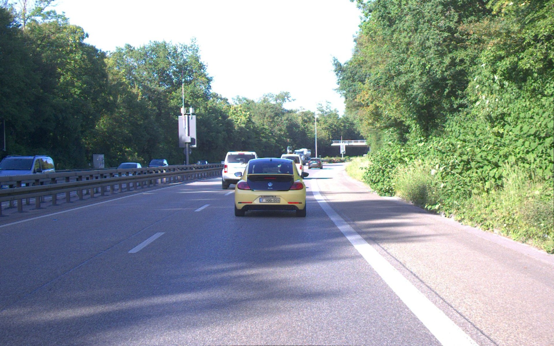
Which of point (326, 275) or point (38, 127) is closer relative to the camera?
point (326, 275)

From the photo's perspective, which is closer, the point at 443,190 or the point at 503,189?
the point at 503,189

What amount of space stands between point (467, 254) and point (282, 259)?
299cm

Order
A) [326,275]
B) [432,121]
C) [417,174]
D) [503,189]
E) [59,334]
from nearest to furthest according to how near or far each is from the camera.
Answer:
1. [59,334]
2. [326,275]
3. [503,189]
4. [417,174]
5. [432,121]

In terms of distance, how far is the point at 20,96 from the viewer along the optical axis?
216 feet

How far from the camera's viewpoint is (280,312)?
965cm

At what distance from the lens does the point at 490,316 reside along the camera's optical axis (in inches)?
375

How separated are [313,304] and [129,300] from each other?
191 cm

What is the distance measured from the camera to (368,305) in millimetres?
10133

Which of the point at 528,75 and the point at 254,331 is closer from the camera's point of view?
the point at 254,331

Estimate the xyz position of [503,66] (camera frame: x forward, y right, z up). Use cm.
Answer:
(3407, 789, 353)

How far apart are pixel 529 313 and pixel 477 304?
65 cm

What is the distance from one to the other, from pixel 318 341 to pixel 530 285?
4.30 meters

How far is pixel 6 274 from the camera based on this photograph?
12371mm

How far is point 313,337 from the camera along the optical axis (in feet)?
27.6

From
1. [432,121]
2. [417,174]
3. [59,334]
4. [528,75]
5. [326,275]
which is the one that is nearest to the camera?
[59,334]

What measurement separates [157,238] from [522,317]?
9.36 m

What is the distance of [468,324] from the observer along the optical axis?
9.07 m

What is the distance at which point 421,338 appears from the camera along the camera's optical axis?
8.39m

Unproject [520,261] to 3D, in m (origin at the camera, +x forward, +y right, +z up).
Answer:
(14.26, 3.54, -1.33)

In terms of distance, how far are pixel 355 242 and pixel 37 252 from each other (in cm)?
539

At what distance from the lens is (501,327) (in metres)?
8.97

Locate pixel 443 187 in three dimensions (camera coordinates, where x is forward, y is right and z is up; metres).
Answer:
(28.73, 4.89, -0.52)
